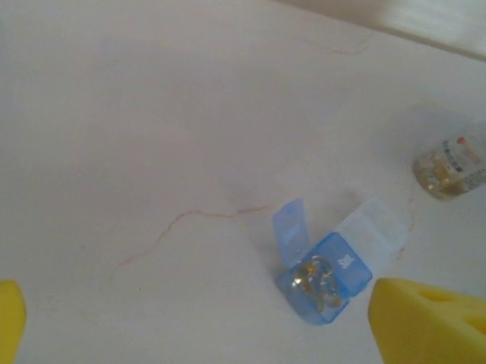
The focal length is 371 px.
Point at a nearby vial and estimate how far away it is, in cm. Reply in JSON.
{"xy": [451, 165], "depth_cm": 32.2}
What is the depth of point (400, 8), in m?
0.477
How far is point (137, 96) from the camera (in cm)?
29.8
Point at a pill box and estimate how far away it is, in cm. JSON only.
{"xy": [349, 250], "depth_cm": 25.4}
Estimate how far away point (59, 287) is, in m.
0.207
